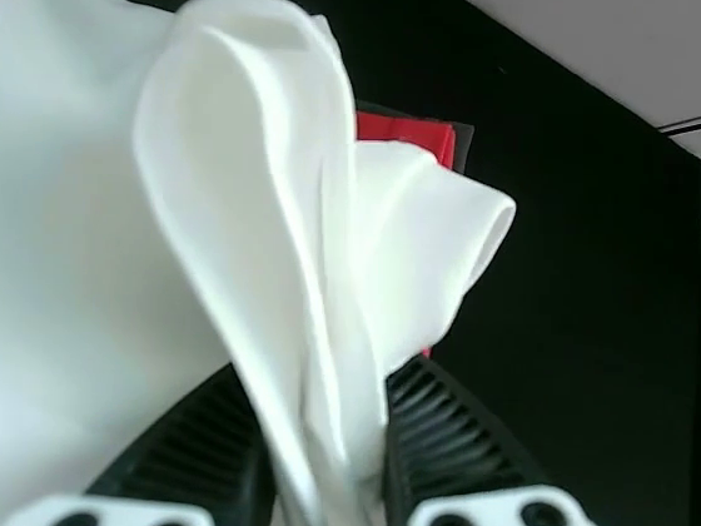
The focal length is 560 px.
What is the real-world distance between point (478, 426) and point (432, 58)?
230 mm

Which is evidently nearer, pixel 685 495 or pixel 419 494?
pixel 419 494

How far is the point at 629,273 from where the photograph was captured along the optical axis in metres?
0.344

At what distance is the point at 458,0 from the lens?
297mm

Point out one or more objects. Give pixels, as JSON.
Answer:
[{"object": "white shirt", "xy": [281, 203]}, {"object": "red shirt", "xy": [399, 135]}]

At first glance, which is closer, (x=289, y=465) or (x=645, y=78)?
(x=289, y=465)

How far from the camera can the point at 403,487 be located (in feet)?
0.279

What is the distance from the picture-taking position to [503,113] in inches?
12.03

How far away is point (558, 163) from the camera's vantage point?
323mm

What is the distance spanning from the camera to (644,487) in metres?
0.329

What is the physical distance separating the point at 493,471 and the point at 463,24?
0.266 metres

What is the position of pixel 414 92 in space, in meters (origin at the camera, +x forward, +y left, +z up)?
(0.277, -0.032, 0.084)

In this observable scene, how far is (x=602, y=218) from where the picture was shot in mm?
337

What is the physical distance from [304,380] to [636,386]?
11.70 inches

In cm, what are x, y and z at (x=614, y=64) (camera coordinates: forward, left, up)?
(33.2, -15.6, 11.7)

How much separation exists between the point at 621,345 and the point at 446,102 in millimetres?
177

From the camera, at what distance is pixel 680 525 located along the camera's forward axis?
1.122 ft
